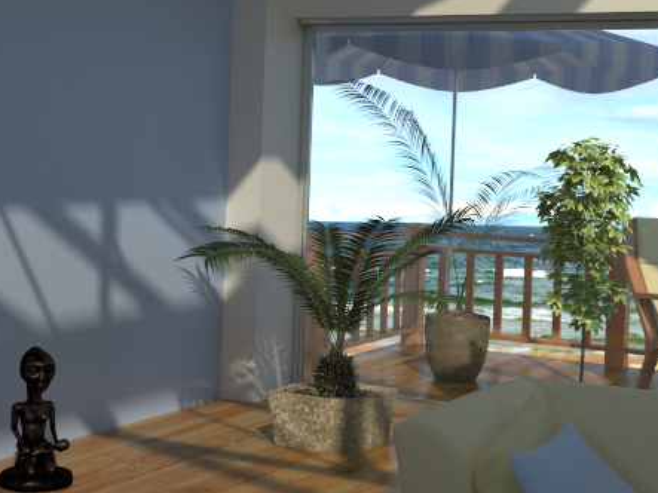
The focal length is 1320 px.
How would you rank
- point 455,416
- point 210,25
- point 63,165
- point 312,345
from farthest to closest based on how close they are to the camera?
point 312,345
point 210,25
point 63,165
point 455,416

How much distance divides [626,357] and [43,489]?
284 centimetres

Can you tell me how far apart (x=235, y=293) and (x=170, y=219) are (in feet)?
2.12

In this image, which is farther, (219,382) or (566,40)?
(219,382)

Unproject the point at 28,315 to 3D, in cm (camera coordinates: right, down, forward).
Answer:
(-126, 29, 551)

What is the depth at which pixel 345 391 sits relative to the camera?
5867mm

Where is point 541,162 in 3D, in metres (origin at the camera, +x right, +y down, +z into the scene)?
(1.04, -0.41, 6.45)

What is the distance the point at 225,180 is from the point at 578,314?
6.69ft

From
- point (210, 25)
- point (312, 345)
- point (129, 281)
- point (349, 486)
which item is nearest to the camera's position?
point (349, 486)

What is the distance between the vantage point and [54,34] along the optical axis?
551cm

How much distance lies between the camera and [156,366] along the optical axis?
6.36m

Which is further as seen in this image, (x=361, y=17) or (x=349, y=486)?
(x=361, y=17)

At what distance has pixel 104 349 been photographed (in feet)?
19.7

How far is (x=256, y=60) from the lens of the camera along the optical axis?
6684 mm

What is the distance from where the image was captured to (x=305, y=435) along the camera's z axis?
5.80 metres

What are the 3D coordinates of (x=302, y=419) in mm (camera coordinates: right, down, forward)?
(-118, 750, 5794)

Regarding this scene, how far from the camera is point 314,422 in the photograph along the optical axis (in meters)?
5.77

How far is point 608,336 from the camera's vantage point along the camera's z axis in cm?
634

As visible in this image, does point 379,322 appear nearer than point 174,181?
No

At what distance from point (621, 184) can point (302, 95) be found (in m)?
2.00

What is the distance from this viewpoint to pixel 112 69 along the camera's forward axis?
19.3ft

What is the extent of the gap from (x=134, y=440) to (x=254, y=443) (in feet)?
1.74

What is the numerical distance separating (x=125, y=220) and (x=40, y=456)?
1350mm
